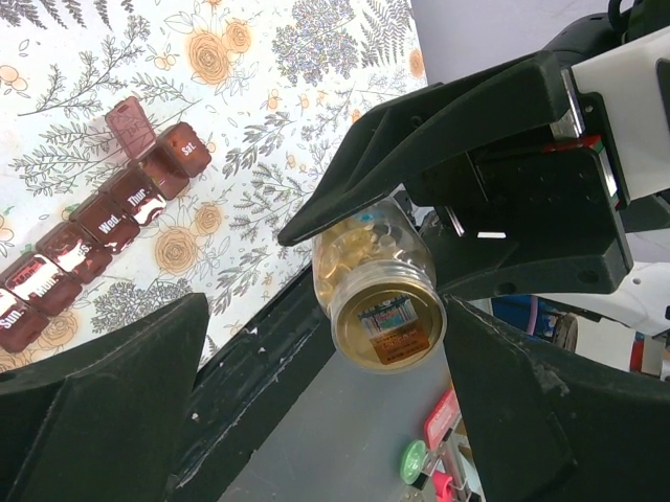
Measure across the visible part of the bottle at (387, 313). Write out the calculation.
Real span: about 6.4 cm
Edge pixels: (351, 216), (408, 367)
Span in the image = sqrt((408 - 351)^2 + (367 - 216)^2) = 161 px
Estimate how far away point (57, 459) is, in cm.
6.8
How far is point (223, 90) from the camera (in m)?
0.372
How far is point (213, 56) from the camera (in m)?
0.360
